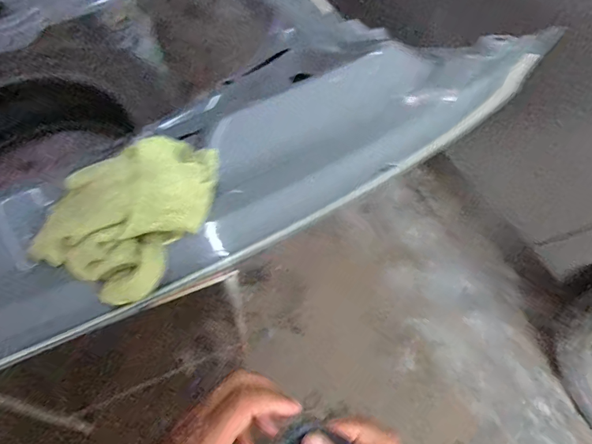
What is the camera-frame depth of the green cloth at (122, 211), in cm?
31.9
